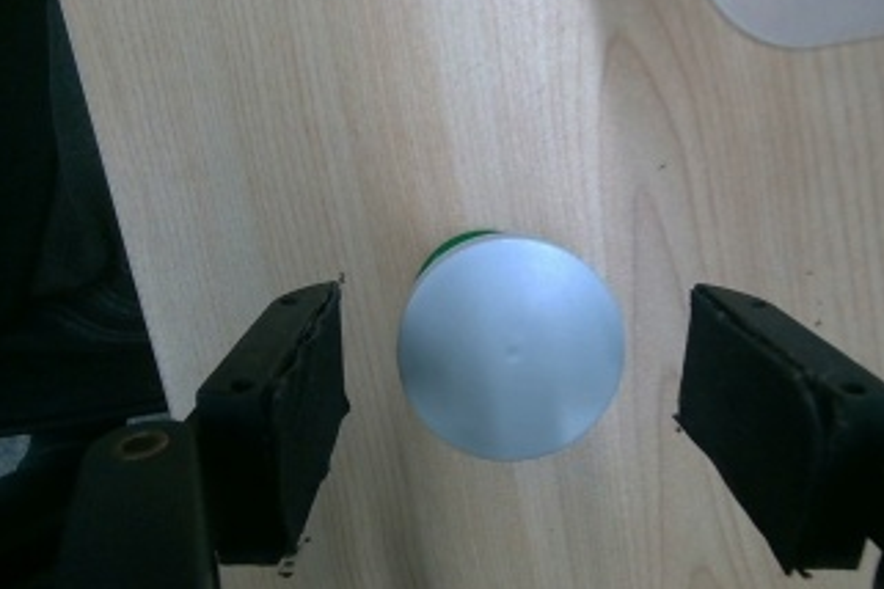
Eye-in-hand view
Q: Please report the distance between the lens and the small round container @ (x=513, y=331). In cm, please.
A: Maybe 10.3 centimeters.
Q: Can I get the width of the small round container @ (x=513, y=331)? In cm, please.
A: Something like 3.9 centimeters.
